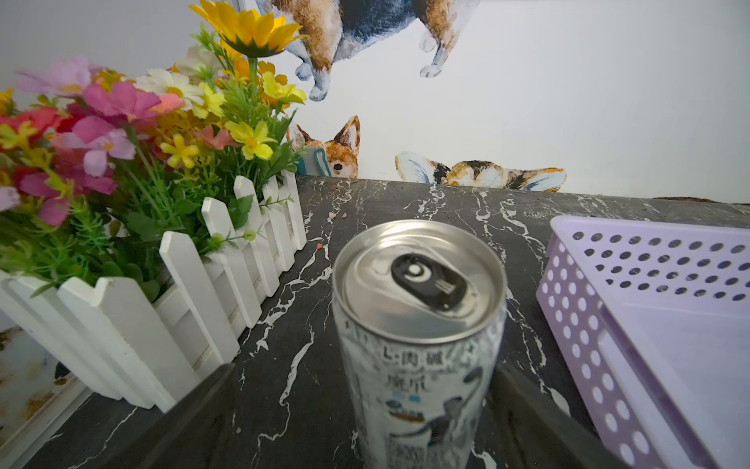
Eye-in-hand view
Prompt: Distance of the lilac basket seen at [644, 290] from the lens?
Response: 238 mm

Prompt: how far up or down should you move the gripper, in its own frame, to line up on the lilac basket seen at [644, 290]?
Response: down 66 mm

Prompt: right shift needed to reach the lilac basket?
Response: yes

